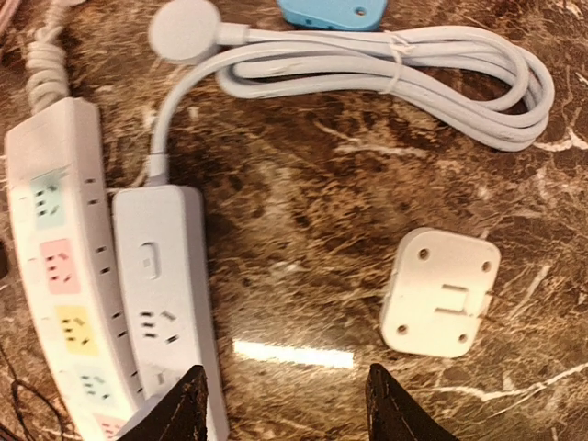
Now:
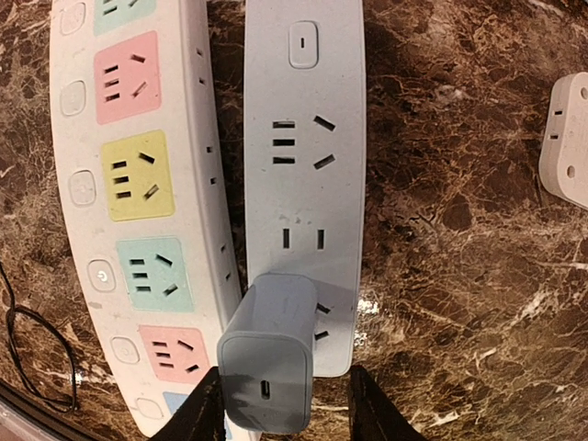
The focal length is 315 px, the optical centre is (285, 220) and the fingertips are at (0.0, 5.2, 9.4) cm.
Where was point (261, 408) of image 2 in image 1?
out of view
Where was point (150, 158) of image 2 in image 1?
[80, 322]
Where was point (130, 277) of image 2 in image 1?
[82, 385]
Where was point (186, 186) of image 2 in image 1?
[103, 342]
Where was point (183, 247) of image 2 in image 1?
[108, 374]
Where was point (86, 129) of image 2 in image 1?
[44, 293]
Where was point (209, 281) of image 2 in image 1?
[125, 395]
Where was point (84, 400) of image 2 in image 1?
out of view
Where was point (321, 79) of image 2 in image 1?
[162, 286]
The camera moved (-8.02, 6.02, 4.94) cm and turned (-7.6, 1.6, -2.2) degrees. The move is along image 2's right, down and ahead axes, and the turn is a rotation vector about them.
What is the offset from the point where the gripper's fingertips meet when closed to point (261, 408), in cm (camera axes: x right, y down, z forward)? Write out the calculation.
In image 1: out of view, so can't triangulate
Depth ≈ 8.5 cm
Right of the camera ≈ -0.7 cm
Down from the camera ≈ 5.8 cm
From the fingertips = (right, down, depth) - fingertips = (-0.7, 5.8, 8.5) - (0.0, 5.2, 9.4) = (-0.7, 0.6, -0.9) cm
Is that point where the fingertips would close? yes
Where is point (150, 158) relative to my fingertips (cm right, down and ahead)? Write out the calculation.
In image 1: (80, 322)
Lens distortion: too large to triangulate
Depth ≈ 11.4 cm
Right of the camera ≈ -5.3 cm
Down from the camera ≈ -2.4 cm
From the fingertips = (right, down, depth) - fingertips = (-5.3, -2.4, 11.4) - (0.0, 5.2, 9.4) = (-5.3, -7.6, 2.0) cm
Is that point where the fingertips would close? no
